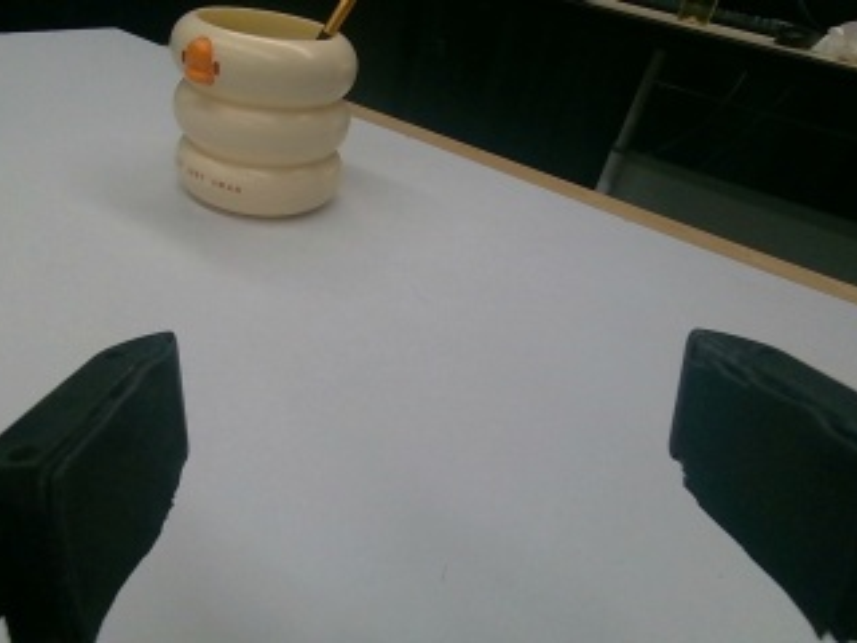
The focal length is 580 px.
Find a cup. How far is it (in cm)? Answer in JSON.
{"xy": [261, 113], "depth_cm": 30.7}
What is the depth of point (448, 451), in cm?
22.0
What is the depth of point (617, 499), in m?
0.214
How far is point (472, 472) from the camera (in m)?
0.213
